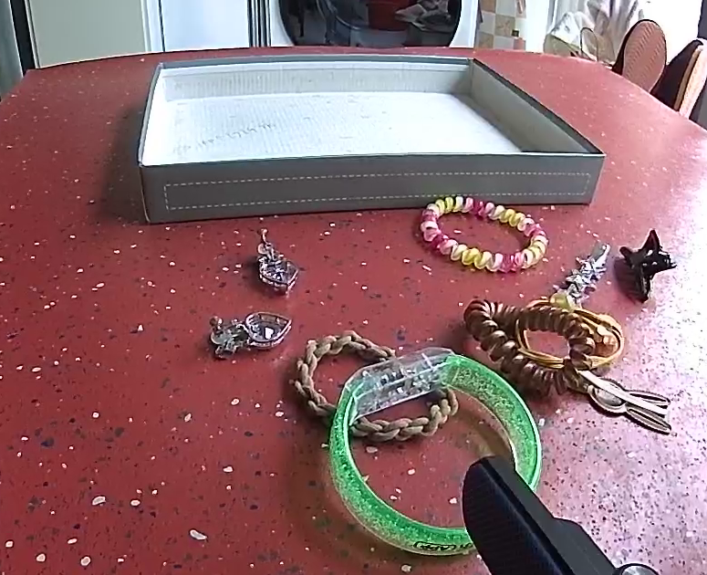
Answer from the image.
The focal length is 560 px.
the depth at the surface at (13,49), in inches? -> 38.9
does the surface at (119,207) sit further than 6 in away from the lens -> yes
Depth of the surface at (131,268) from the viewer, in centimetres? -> 26.1
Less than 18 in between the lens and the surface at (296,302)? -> yes
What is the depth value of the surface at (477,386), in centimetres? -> 20.4
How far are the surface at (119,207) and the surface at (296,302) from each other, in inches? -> 5.3
